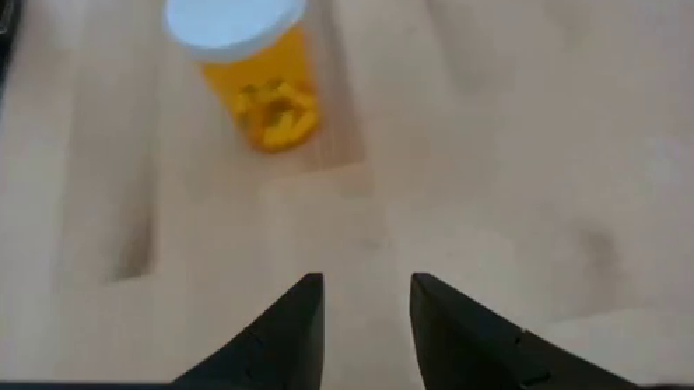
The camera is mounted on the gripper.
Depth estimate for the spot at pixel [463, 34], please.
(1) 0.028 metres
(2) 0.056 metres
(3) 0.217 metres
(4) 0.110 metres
(3) 0.217 metres
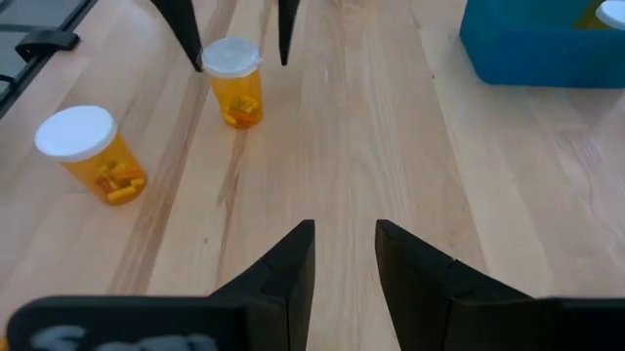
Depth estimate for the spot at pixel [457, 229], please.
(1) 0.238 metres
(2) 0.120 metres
(1) 0.238 metres
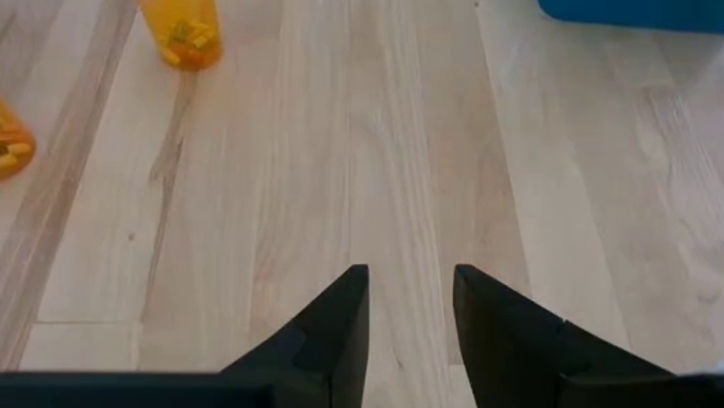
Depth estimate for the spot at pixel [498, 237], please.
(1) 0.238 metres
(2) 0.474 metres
(1) 0.238 metres
